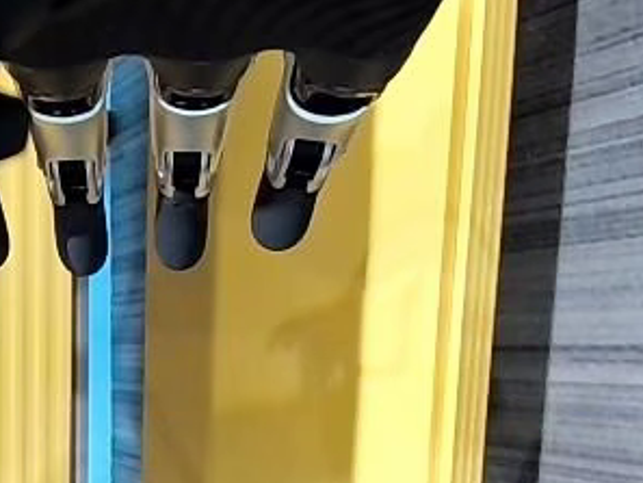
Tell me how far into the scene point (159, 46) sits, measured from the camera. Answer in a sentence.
It's about 88 millimeters away.

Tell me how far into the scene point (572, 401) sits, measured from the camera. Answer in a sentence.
It's about 603 millimeters away.

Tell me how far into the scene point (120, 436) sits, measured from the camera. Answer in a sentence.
It's about 1013 millimeters away.

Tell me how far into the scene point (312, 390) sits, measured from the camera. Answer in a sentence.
It's about 547 millimeters away.

